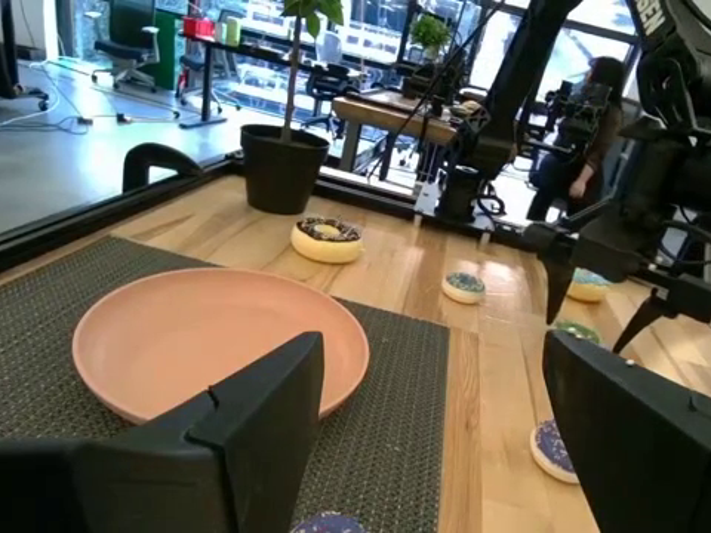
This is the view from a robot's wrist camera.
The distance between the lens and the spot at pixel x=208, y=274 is 42.4 cm.
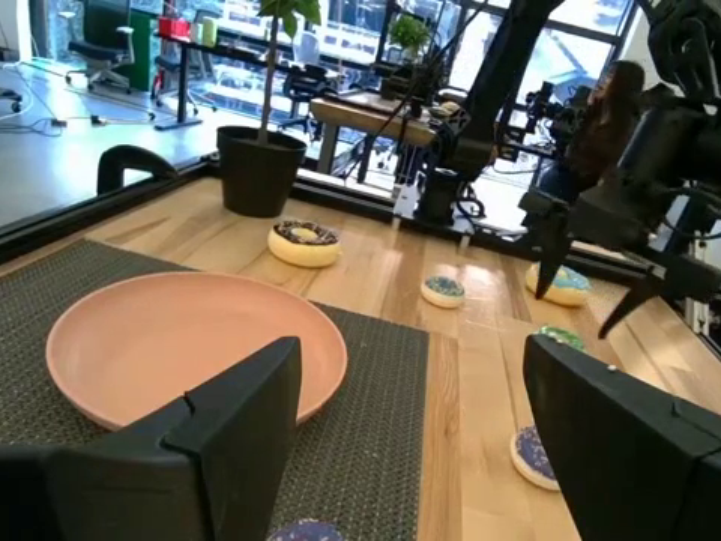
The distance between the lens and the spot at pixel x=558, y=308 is 59.6 cm.
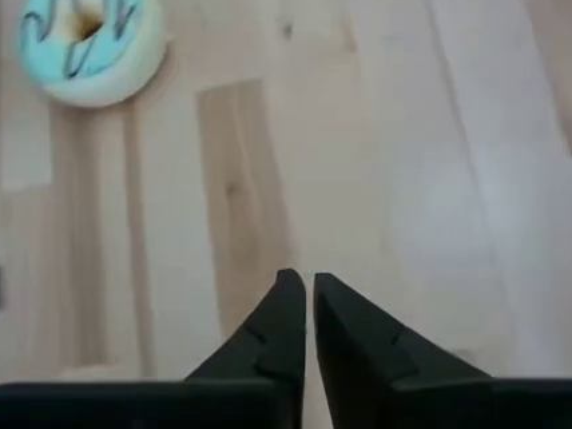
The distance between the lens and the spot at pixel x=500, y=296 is 20.3 cm.
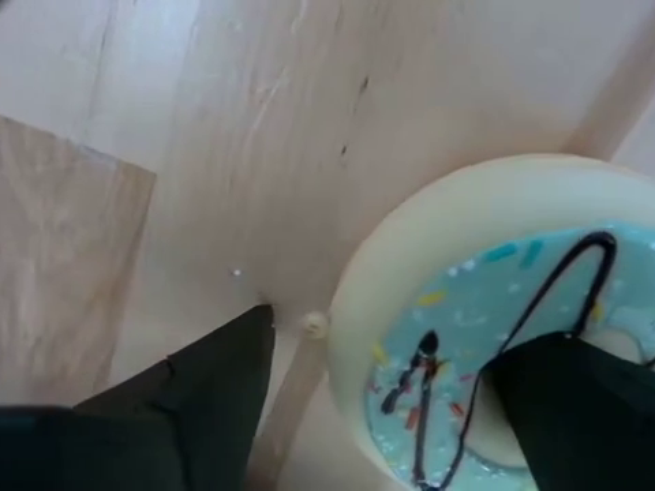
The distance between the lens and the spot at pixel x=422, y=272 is 7.7 cm.
